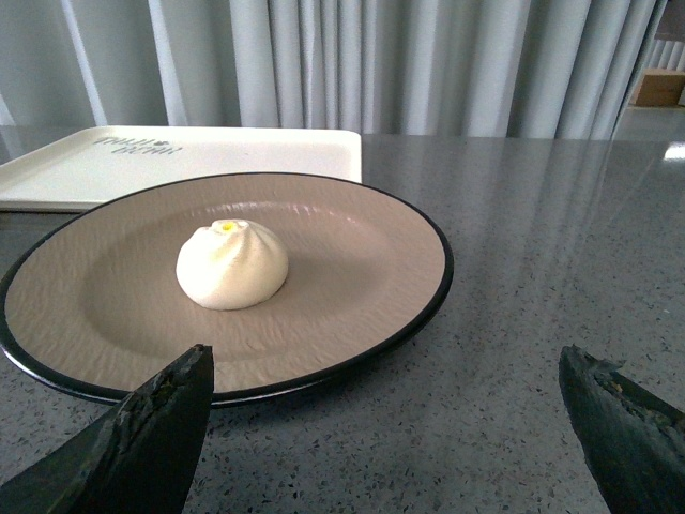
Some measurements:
Point to any tray, then give the depth in centimetres. Write N/A for anything that's not in the picture.

(183,161), 52 centimetres

Give the pixel coordinates of a bun. Write N/A for anything that's not in the picture.

(232,265)

Find a plate. Give the pixel, then the depth in centimetres. Write N/A for anything that's not in the picture.

(353,246), 27 centimetres

